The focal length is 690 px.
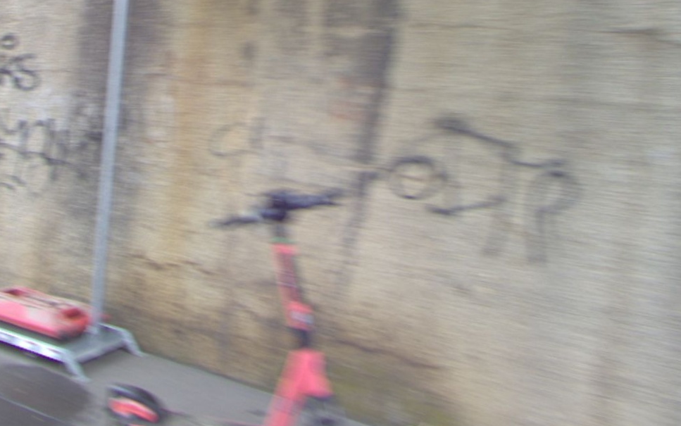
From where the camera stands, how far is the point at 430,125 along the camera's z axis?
3609 mm

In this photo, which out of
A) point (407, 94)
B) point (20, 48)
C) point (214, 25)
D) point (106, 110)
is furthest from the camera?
point (20, 48)

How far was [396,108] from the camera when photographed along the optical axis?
370cm

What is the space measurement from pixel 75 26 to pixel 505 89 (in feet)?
9.36

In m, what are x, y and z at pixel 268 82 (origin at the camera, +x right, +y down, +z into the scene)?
(-0.42, -0.73, 3.96)

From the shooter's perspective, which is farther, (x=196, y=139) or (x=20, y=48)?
(x=20, y=48)

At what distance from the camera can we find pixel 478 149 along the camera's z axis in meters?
3.54

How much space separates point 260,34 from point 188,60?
53cm

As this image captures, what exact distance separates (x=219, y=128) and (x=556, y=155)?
6.12ft

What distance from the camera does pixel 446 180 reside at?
3626 mm

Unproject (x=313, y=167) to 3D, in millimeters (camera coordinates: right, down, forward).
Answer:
(-152, -244, 3873)

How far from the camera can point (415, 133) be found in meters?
3.64

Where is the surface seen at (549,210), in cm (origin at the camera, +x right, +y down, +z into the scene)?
(97, -2, 344)

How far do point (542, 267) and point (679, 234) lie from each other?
1.90 feet

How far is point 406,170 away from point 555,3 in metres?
1.05

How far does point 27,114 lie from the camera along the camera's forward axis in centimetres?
465

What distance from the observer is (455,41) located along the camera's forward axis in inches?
141

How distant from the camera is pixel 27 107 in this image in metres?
4.66

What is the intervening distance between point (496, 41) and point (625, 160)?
0.79m

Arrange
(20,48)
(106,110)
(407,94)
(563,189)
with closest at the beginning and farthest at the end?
(563,189) < (407,94) < (106,110) < (20,48)

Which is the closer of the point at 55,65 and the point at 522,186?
the point at 522,186

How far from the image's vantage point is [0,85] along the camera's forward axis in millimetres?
4744

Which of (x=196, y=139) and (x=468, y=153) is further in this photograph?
(x=196, y=139)
